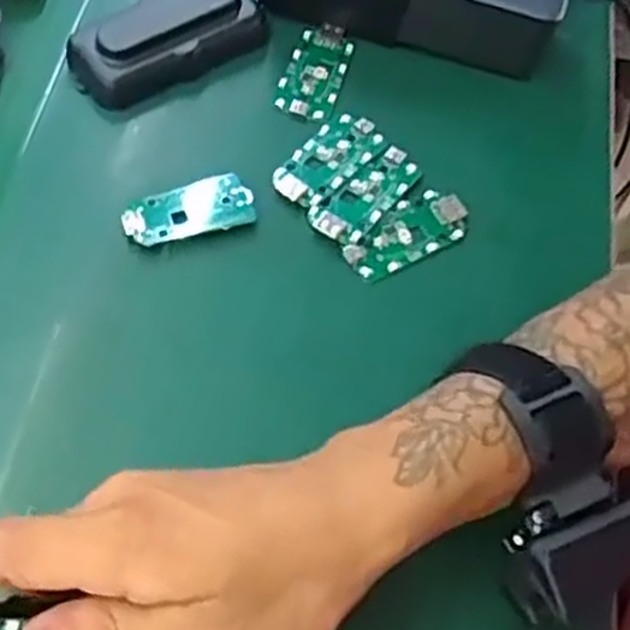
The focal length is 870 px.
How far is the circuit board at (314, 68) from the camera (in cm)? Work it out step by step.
Edge pixels: (331, 25), (297, 117)
Real size ≈ 5.4 cm
Size in the image = √((331 − 297)² + (117 − 25)²) = 98 px
Depth = focal length × real size ÷ size in the image = 870 × 5.4 ÷ 98 = 47.9 cm
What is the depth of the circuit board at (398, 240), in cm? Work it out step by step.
Edge pixels: (347, 262), (463, 203)
Real size ≈ 6.4 cm
Size in the image = √((463 − 347)² + (262 − 203)²) = 130 px
Depth = focal length × real size ÷ size in the image = 870 × 6.4 ÷ 130 = 42.8 cm
